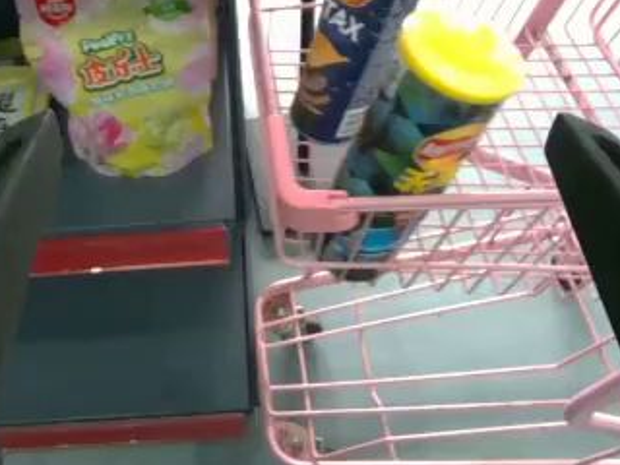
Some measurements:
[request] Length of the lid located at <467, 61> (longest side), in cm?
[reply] 6.5 centimetres
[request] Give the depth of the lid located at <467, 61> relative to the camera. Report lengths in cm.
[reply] 31.8 centimetres
